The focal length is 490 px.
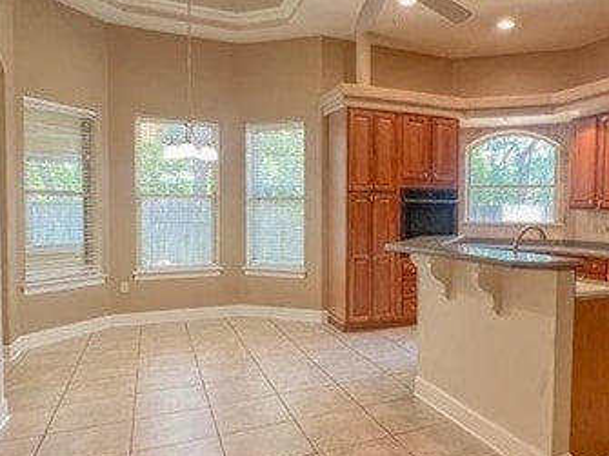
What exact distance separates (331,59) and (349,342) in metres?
3.29

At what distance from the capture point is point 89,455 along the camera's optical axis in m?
2.96

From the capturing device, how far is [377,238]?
210 inches

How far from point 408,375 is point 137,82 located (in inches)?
175

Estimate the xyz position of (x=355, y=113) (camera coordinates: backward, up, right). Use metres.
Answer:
(-5.21, 1.23, 0.59)

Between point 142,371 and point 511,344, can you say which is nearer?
point 511,344

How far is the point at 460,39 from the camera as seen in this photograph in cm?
548

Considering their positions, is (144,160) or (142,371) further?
(144,160)

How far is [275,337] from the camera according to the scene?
5.30m

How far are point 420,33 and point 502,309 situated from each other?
390 centimetres

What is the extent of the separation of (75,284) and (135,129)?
1.81 m

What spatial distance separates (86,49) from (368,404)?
4.71 metres

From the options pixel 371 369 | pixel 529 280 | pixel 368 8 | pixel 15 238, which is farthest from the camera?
pixel 15 238

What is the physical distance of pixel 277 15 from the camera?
5.46 meters

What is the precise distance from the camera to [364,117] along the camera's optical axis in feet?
17.1

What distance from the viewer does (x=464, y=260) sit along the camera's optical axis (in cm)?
262

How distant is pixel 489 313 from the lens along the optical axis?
8.81ft

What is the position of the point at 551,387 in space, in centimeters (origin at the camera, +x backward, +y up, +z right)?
(-221, -79, 123)

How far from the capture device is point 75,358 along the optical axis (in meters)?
4.83

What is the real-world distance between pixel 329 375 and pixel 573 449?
2.06 m

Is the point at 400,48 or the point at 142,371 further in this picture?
the point at 400,48

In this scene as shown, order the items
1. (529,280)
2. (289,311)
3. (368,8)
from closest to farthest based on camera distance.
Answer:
1. (529,280)
2. (368,8)
3. (289,311)

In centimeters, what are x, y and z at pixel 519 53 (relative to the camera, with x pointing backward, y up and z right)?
(-576, 221, 274)
